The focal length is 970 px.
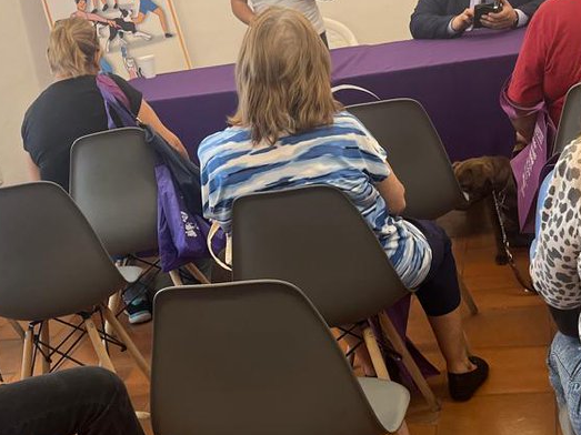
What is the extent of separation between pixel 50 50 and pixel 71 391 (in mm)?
1793

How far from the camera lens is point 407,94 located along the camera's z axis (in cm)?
367

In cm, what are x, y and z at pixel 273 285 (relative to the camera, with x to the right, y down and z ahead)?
(-3, 12, 167)

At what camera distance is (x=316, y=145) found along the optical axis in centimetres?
232

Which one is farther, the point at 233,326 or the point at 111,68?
the point at 111,68

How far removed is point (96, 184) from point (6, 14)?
8.10 feet

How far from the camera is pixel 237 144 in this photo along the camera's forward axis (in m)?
2.40

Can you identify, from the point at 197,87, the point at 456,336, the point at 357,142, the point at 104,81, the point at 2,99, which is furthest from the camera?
the point at 2,99

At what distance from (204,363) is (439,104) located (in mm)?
2157

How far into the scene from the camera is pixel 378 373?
250 centimetres

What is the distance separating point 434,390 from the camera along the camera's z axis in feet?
9.54

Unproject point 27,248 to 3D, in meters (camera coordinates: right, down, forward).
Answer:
(-0.77, 0.09, 2.79)

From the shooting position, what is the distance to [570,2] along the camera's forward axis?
9.23ft

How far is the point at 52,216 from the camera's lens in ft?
9.06

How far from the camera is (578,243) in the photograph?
1.58m

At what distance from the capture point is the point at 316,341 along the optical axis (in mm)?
1713

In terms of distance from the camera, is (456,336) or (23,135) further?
(23,135)

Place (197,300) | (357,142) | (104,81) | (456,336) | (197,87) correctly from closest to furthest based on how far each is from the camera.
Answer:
(197,300), (357,142), (456,336), (104,81), (197,87)

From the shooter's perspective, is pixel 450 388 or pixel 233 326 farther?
pixel 450 388

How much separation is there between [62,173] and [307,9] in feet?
5.64

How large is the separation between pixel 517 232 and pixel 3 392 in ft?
7.91

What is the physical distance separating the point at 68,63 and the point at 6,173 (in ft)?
6.30

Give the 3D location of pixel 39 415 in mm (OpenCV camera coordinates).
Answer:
(-541, 427, 2051)
